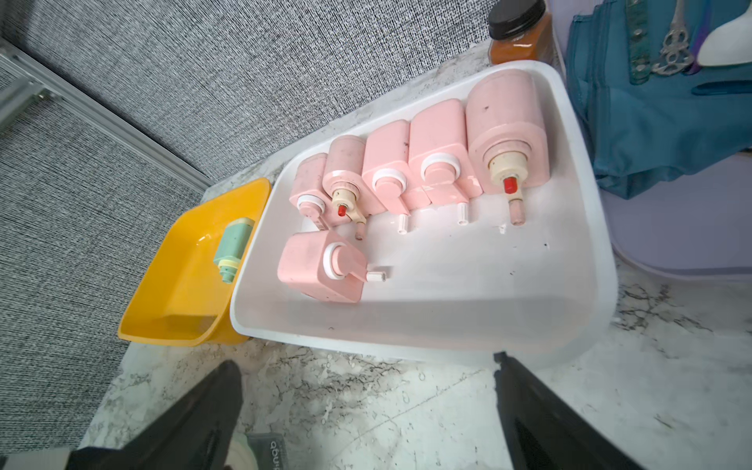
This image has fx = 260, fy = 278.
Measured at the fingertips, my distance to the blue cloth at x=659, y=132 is 0.250 m.
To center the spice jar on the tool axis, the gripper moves 0.131 m to the right and 0.129 m up.
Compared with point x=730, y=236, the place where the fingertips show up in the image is lower.
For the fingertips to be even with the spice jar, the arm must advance 0.212 m.
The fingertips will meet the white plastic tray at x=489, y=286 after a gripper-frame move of 0.108 m to the right, 0.059 m down and 0.125 m forward.
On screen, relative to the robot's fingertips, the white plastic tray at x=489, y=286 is higher.
